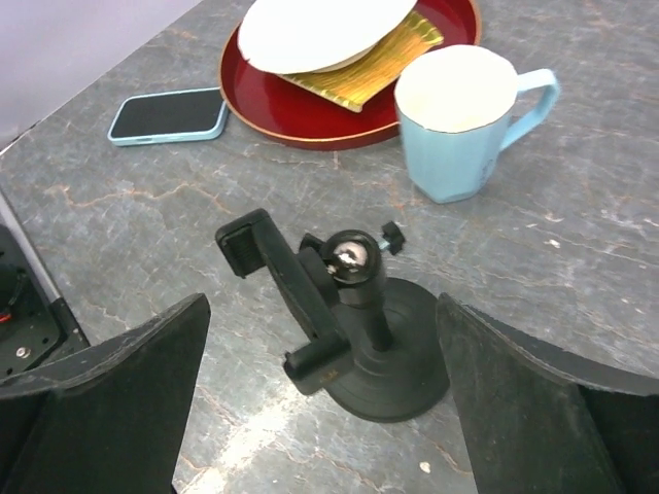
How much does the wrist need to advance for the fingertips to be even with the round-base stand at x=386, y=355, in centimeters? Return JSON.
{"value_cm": 5.2}
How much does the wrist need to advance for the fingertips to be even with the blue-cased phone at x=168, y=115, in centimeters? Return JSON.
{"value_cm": 35.7}
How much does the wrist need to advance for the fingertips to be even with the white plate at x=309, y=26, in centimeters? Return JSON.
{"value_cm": 41.0}
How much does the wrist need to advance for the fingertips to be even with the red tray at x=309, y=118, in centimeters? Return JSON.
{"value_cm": 31.4}
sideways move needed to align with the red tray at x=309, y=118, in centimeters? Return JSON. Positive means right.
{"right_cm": -1.6}
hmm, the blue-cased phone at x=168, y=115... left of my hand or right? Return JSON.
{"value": "left"}
